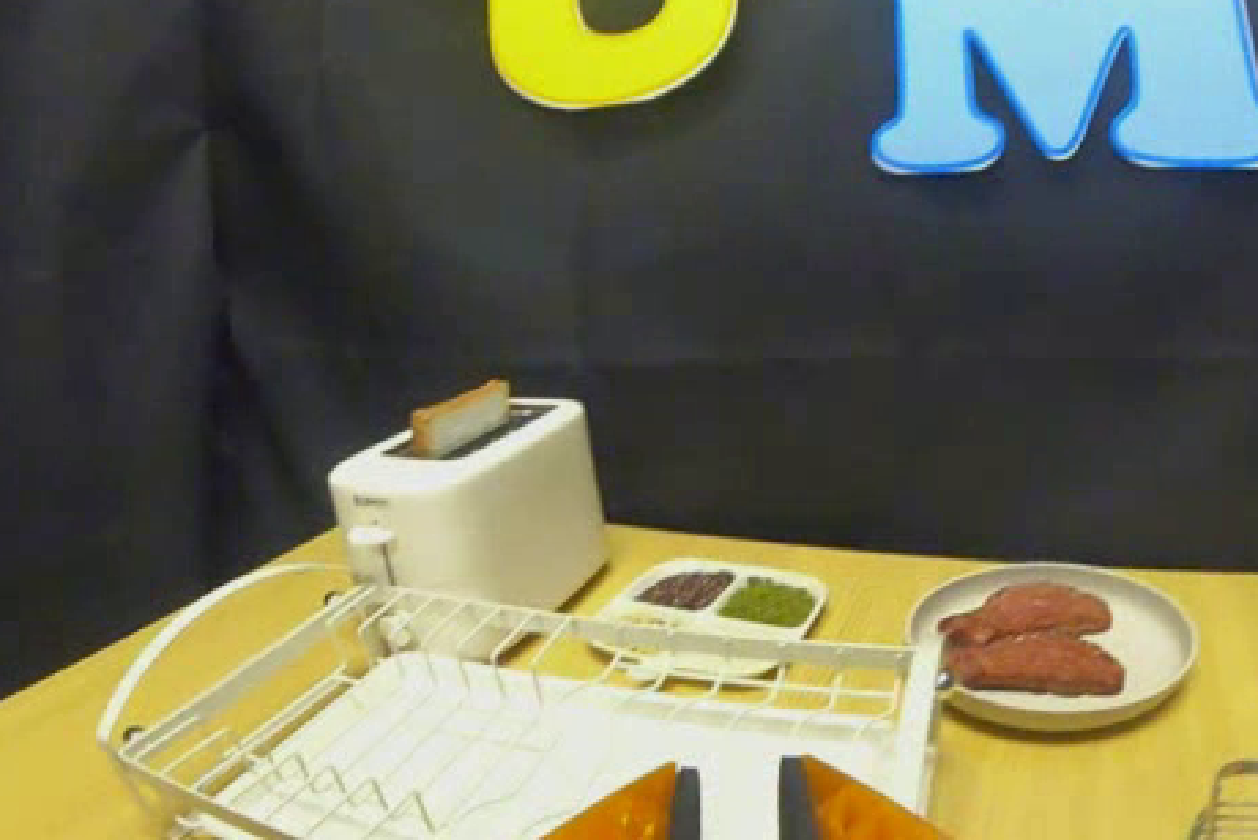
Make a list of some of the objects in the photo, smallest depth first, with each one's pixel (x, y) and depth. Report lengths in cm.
- brown meat piece: [1051, 663]; 53.5 cm
- round white plate: [1152, 638]; 56.7 cm
- brown meat piece: [1032, 606]; 60.8 cm
- white toaster: [512, 515]; 63.1 cm

